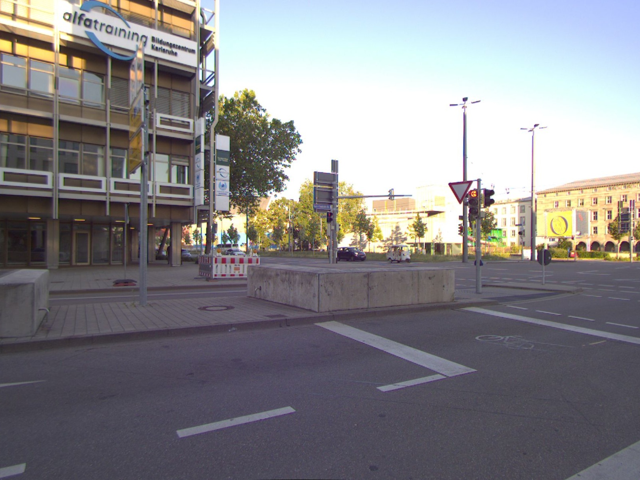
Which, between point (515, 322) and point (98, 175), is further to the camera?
point (98, 175)

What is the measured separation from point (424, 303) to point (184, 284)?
981cm

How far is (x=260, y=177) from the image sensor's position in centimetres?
4024

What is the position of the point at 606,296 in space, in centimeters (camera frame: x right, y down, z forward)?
(812, 153, 1155)

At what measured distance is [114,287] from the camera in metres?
13.7

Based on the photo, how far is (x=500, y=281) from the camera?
15.0 metres

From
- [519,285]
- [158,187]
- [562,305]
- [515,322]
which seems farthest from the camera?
[158,187]

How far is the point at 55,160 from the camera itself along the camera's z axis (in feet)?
77.2

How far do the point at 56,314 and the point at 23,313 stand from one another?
77.0 inches

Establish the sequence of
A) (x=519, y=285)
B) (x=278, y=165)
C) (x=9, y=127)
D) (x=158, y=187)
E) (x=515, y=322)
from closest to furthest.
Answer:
1. (x=515, y=322)
2. (x=519, y=285)
3. (x=9, y=127)
4. (x=158, y=187)
5. (x=278, y=165)

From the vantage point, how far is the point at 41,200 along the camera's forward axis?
2069 cm

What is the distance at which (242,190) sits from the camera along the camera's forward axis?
46.5 meters

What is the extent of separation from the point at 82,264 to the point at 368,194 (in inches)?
801

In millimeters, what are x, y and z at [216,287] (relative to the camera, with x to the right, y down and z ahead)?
(-3887, 1680, 14503)

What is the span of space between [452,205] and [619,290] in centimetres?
7084

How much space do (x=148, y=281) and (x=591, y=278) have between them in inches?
731

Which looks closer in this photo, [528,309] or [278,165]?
[528,309]

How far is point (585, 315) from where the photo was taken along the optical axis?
27.3ft

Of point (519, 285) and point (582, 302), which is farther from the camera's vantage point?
point (519, 285)

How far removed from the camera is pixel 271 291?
9.25 meters

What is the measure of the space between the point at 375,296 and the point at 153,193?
19.8 metres

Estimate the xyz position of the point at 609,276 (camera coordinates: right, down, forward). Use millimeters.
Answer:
(12892, 1575, 18125)

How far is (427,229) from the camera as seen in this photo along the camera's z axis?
7830cm
